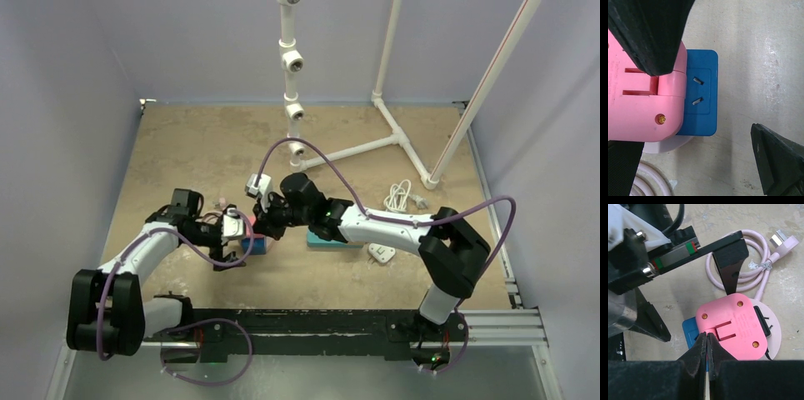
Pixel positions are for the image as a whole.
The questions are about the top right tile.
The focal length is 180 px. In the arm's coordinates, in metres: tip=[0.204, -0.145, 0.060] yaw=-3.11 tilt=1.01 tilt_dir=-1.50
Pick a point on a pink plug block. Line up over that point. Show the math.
Pink plug block: at (630, 94)
Spot straight below the gripper: (700, 128)
Offset right in the image ~ -0.034 m
Offset up in the image ~ 0.019 m
Image right, in the arm's axes = (cos(yaw), sin(yaw)) = (cos(-3.11), sin(-3.11)) = (-1.000, -0.032)
Image up, in the arm's axes = (-sin(yaw), cos(yaw)) = (0.032, -1.000)
Move = offset right * image right + offset up * image up = -0.034 * (-1.000, -0.032) + 0.019 * (0.032, -1.000) = (0.035, -0.018) m
New position = tip + move = (0.204, -0.145) + (0.035, -0.018) = (0.239, -0.163) m
Length of the move = sqrt(0.035**2 + (-0.018)**2) = 0.039 m
Lined up before the move (within 0.02 m)? 0.039 >= 0.02, so no
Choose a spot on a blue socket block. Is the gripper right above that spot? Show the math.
Blue socket block: at (699, 96)
Spot straight below the gripper: (700, 128)
Offset right in the image ~ 0.004 m
Offset up in the image ~ 0.021 m
Image right, in the arm's axes = (cos(yaw), sin(yaw)) = (cos(-3.11), sin(-3.11)) = (-1.000, -0.032)
Image up, in the arm's axes = (-sin(yaw), cos(yaw)) = (0.032, -1.000)
Move = offset right * image right + offset up * image up = 0.004 * (-1.000, -0.032) + 0.021 * (0.032, -1.000) = (-0.003, -0.021) m
New position = tip + move = (0.204, -0.145) + (-0.003, -0.021) = (0.201, -0.166) m
Length of the move = sqrt((-0.003)**2 + (-0.021)**2) = 0.021 m
Lined up (within 0.02 m)? 0.021 >= 0.02, so no
